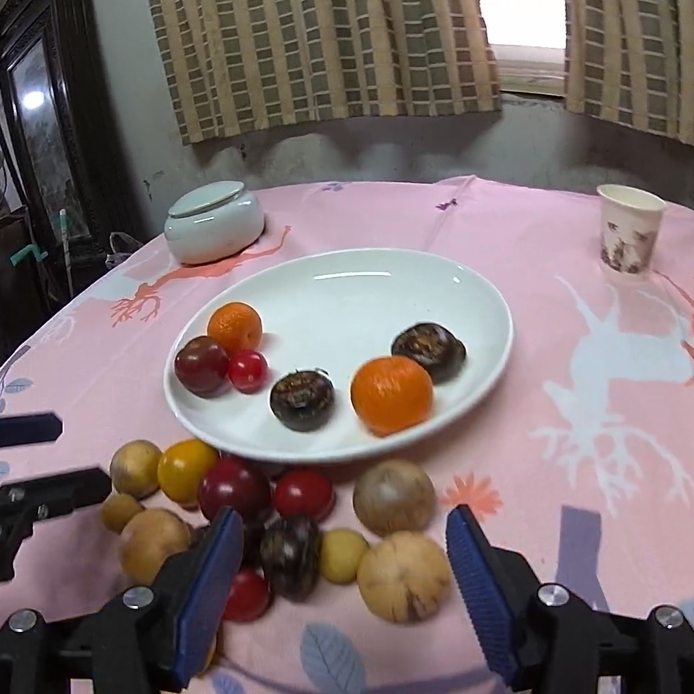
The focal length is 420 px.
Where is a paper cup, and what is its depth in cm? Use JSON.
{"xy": [630, 213], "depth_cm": 28.1}
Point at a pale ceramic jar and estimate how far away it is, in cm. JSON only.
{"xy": [217, 219], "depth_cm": 46.9}
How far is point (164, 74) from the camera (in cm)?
93.8
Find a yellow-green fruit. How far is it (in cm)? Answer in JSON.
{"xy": [342, 546], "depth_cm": 18.9}
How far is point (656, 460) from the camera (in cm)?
20.0
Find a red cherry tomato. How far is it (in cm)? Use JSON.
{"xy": [308, 493], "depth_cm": 21.3}
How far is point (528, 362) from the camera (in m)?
0.28
